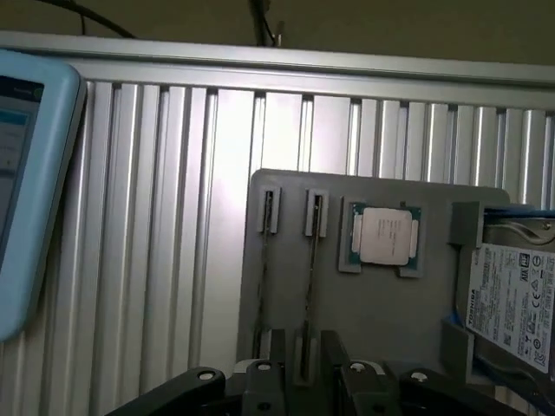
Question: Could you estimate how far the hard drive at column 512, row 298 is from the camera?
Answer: The distance between the lens and the hard drive at column 512, row 298 is 200 millimeters.

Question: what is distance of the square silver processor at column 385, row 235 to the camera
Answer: The distance from the camera to the square silver processor at column 385, row 235 is 257 millimeters.

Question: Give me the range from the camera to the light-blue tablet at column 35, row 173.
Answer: The camera depth at the light-blue tablet at column 35, row 173 is 247 millimeters.

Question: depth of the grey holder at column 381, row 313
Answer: The distance from the camera to the grey holder at column 381, row 313 comes out to 269 millimeters.

